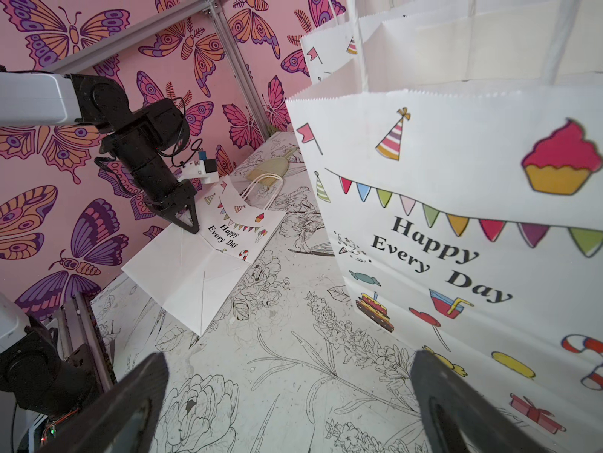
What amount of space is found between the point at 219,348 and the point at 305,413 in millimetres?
160

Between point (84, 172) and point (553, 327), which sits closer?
point (553, 327)

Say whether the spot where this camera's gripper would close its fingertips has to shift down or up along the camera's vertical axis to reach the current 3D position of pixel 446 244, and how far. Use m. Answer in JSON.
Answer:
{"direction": "up", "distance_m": 0.039}

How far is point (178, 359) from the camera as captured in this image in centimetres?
39.3

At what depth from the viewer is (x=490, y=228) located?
13.4 cm

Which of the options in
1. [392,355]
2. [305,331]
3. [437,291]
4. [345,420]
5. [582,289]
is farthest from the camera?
[305,331]

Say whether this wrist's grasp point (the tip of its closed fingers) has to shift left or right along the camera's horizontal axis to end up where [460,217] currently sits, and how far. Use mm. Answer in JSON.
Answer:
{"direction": "right", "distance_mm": 90}

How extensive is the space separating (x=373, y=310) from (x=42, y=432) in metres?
0.511

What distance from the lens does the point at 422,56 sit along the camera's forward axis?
222 mm

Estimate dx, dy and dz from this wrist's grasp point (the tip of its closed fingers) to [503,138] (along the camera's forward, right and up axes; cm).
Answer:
(1.2, 8.7, 8.3)

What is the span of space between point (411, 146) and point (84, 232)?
76.9cm

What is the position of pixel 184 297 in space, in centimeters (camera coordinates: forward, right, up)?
(48.0, -22.7, -12.8)

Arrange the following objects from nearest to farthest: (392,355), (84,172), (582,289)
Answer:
(582,289), (392,355), (84,172)

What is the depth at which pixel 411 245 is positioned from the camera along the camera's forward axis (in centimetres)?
18.1

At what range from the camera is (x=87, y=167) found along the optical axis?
0.585 m

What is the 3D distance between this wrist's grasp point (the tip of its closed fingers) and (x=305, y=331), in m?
0.273

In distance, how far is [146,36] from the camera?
59.7 centimetres

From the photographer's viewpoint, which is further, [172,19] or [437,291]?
[172,19]

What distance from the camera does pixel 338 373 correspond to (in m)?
0.306

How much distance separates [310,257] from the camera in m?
0.443

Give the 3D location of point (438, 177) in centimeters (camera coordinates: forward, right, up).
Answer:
(13.9, 7.2, 2.4)

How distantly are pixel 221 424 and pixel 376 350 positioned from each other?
20.8 centimetres

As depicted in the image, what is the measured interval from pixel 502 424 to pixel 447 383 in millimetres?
15

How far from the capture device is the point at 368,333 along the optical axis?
325 mm

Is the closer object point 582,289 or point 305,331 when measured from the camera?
point 582,289

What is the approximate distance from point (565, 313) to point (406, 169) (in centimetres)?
10.2

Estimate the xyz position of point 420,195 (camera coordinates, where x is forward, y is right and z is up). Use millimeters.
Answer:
(153, 69, 17)
